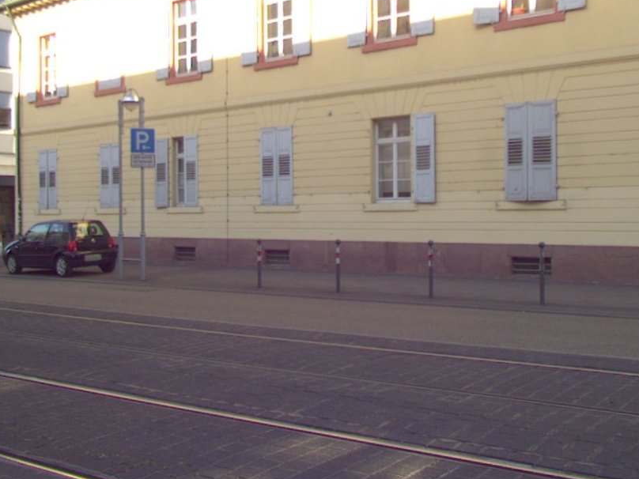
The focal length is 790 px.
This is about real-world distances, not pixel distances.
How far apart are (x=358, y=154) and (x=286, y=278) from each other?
11.3 ft

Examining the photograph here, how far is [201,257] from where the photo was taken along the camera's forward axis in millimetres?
22731

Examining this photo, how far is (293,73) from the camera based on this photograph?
67.1 feet

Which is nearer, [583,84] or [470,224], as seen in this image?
[583,84]

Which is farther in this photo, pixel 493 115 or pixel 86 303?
pixel 493 115

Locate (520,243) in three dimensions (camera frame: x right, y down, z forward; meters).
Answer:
(4.25, 0.06, 16.93)

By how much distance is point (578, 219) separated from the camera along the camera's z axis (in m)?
16.2

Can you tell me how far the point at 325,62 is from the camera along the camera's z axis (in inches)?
780

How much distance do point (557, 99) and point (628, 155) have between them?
180cm

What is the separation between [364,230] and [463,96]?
3.95 metres

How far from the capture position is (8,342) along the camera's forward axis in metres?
9.02

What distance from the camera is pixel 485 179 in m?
17.4

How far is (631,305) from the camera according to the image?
12.8 meters

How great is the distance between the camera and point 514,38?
16.8 m

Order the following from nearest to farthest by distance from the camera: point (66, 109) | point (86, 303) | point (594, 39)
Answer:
point (86, 303)
point (594, 39)
point (66, 109)

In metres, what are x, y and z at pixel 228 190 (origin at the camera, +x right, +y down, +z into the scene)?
(-2.57, -1.33, 21.98)

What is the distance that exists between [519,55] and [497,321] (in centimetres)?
746

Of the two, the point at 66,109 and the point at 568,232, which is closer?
the point at 568,232

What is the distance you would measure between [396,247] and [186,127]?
7.85 metres

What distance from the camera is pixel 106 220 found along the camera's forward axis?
25302mm

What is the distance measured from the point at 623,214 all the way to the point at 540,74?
326cm

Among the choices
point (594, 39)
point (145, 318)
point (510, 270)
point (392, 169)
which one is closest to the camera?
point (145, 318)

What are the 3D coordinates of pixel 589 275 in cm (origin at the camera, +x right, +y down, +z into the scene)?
(539, 68, 1606)
